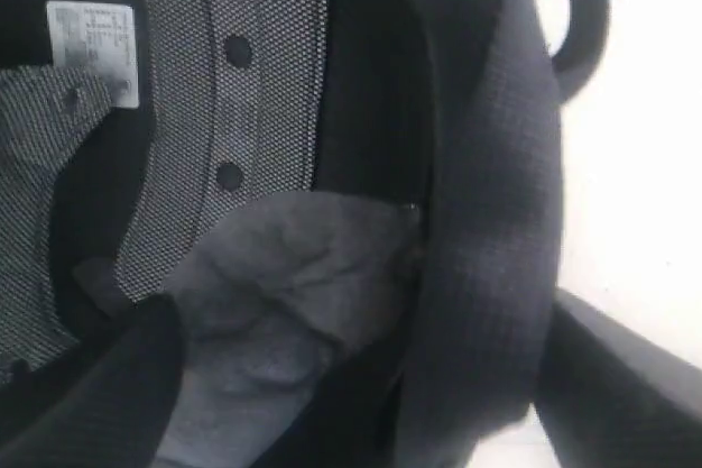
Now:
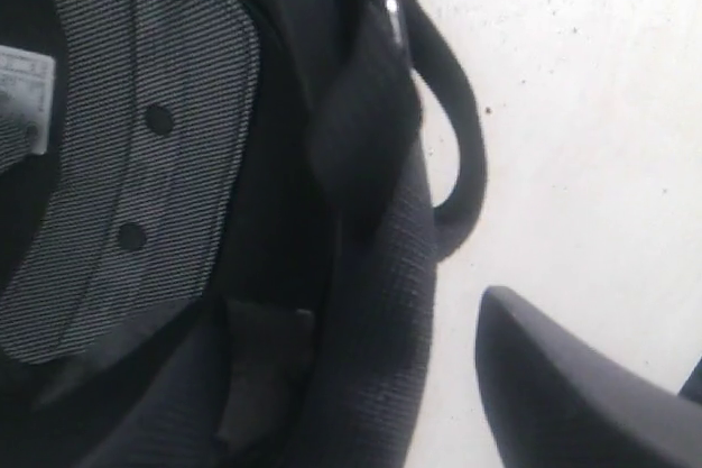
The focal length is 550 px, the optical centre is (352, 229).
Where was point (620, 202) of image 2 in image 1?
out of view
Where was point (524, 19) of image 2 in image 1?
out of view
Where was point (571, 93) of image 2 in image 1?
out of view
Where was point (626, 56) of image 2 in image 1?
out of view
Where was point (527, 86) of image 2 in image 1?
out of view
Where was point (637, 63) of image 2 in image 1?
out of view
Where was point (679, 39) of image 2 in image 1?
out of view
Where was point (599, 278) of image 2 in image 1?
out of view
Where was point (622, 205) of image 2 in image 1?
out of view
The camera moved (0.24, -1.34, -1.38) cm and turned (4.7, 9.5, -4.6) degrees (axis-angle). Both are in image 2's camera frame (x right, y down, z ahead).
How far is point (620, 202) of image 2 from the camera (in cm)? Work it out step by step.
Same point in image 1: out of view, so can't triangulate
Estimated depth: about 25.2 cm
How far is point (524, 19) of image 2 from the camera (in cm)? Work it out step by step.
Same point in image 1: out of view, so can't triangulate
Estimated depth: about 25.6 cm
